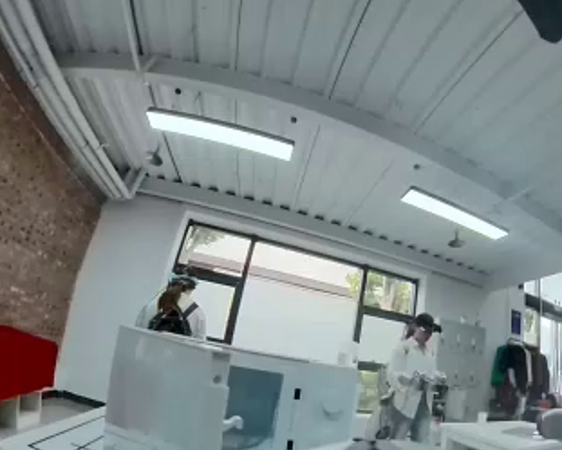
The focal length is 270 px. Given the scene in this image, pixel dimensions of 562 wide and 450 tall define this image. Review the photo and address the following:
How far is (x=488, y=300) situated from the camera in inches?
144.56

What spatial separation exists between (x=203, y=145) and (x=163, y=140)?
1.499ft

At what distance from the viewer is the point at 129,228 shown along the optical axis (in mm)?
3617

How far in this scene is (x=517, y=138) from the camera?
170.4 centimetres

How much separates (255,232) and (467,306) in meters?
3.532

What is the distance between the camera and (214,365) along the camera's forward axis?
229 mm

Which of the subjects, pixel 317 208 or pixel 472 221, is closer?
pixel 472 221

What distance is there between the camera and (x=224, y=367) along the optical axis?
239 millimetres

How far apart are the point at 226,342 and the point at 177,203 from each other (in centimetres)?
191.0

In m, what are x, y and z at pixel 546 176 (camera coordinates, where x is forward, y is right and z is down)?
(1.815, 2.316, -0.645)

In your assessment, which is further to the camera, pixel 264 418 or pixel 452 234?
pixel 452 234

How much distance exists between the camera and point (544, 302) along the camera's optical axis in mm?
3555

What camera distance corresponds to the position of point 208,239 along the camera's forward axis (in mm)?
3915

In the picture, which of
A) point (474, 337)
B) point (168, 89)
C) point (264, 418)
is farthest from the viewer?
point (474, 337)

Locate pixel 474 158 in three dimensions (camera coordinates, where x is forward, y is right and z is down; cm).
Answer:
(206.1, 161.3, -69.3)

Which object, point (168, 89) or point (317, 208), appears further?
point (317, 208)

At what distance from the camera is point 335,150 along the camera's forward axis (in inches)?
104.16

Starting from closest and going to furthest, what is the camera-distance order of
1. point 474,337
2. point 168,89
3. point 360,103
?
point 360,103
point 168,89
point 474,337

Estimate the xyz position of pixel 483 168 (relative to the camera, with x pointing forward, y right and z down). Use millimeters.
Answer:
(2102, 1759, -628)

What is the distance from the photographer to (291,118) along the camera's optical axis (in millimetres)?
2458

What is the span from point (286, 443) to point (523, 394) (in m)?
4.777

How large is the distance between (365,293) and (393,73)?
2.938 meters

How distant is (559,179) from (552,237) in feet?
3.508
